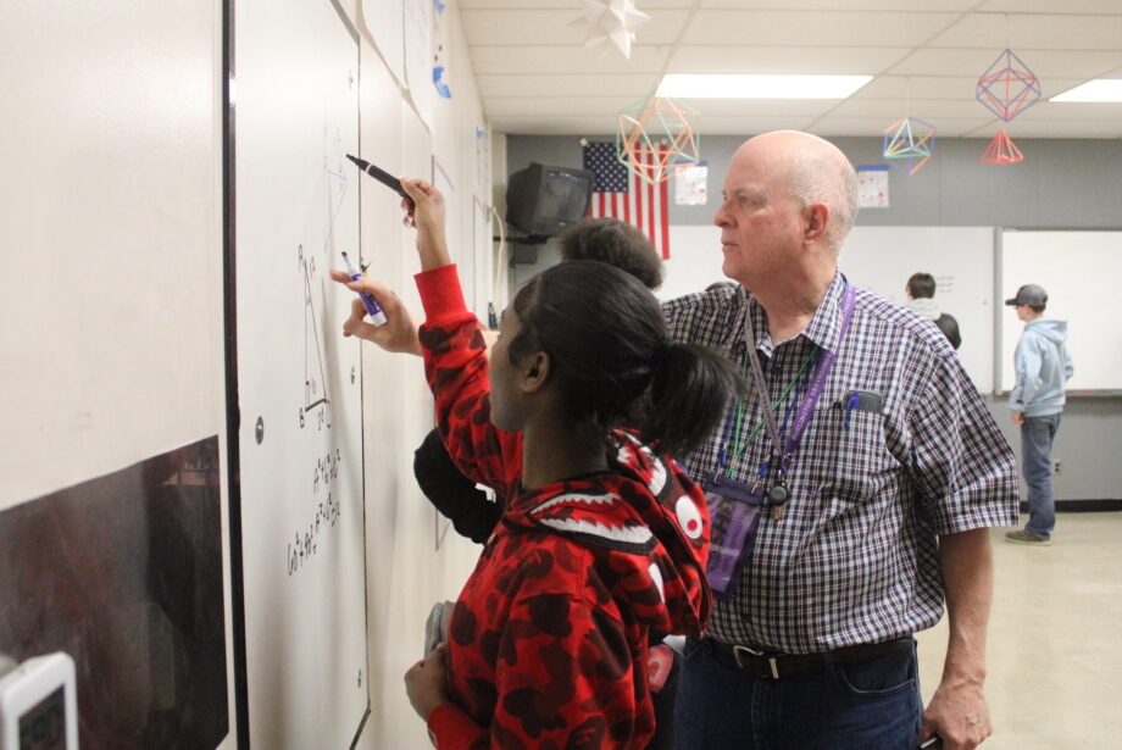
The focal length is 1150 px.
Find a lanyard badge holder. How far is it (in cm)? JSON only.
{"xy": [755, 498], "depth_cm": 163.4}
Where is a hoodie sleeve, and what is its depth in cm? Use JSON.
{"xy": [464, 384], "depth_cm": 151.6}
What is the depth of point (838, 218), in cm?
172.3
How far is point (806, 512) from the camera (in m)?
1.614
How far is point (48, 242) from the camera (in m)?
0.844
